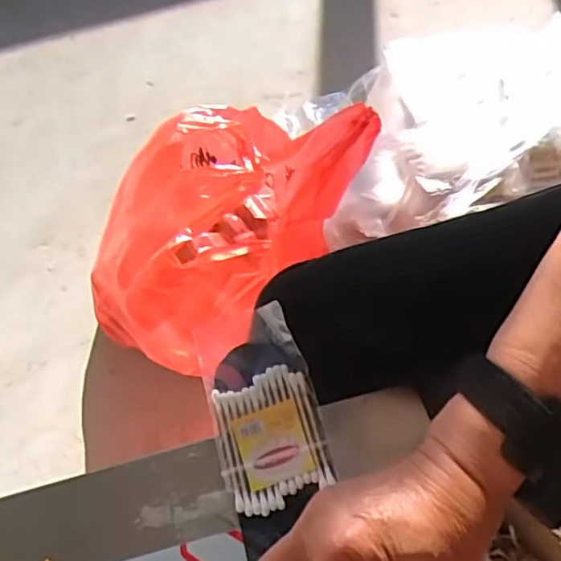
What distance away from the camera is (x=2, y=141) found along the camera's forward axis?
4.058 ft

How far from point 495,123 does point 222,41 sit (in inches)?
31.49

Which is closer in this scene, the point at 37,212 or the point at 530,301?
the point at 530,301

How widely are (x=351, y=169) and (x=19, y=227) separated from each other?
696mm

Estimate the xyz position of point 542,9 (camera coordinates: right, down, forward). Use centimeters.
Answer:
(58.9, -60.8, 133.2)

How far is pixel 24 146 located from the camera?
48.83 inches

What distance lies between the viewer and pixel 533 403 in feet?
0.886

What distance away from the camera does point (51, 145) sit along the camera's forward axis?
1227 millimetres

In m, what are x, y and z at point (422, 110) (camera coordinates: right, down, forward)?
(0.199, -0.238, 0.831)

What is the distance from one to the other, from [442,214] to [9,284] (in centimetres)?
75.4

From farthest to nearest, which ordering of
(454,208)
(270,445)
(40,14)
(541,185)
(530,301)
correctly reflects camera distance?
(40,14), (541,185), (454,208), (270,445), (530,301)

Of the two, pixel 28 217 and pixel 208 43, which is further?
pixel 208 43

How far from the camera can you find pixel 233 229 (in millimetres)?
939

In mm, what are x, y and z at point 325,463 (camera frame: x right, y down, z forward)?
(27, 108, 350)

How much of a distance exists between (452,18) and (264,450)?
4.227 feet

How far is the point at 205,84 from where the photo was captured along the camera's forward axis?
4.349ft

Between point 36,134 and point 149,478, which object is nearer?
point 149,478

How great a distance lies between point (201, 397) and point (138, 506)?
510 mm

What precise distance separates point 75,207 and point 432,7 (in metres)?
0.899

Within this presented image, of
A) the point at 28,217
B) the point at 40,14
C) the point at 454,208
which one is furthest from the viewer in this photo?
the point at 40,14

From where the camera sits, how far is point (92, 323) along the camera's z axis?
0.961m

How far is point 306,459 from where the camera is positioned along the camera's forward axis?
1.148ft

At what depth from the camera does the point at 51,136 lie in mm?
1243
